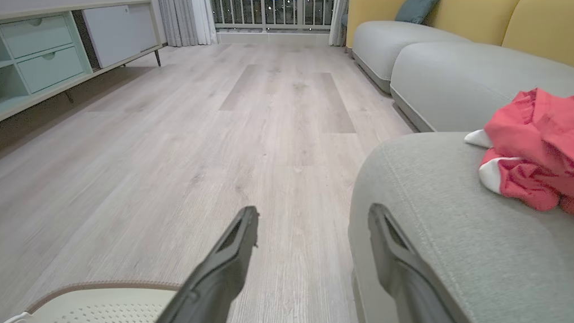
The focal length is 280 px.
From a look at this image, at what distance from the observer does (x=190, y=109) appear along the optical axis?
170.8cm

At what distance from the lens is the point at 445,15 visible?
2.122 meters

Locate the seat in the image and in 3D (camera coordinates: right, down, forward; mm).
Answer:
(458,230), at (185, 75, 288)

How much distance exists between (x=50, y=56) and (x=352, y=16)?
253.5 centimetres

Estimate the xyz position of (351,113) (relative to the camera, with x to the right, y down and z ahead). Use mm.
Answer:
(371, -276, 1606)

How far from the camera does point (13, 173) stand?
3.754 feet

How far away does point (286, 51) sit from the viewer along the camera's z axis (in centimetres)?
338.6

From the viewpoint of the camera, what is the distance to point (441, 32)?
1.820 metres

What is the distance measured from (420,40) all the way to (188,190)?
1516 millimetres

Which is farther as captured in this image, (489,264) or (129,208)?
(129,208)

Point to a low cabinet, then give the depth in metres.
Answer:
[24, 61], 1.310 metres

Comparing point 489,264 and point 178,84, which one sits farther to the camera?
point 178,84

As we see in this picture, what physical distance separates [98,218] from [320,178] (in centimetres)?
71.8

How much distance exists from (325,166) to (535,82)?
71.9cm

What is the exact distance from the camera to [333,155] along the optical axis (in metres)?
1.177

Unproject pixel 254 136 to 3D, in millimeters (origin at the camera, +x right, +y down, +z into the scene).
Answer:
(-151, -119, 1375)

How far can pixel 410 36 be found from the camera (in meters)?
1.714

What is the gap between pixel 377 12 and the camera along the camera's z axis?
2.739 metres

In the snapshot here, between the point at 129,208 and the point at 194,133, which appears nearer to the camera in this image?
the point at 129,208
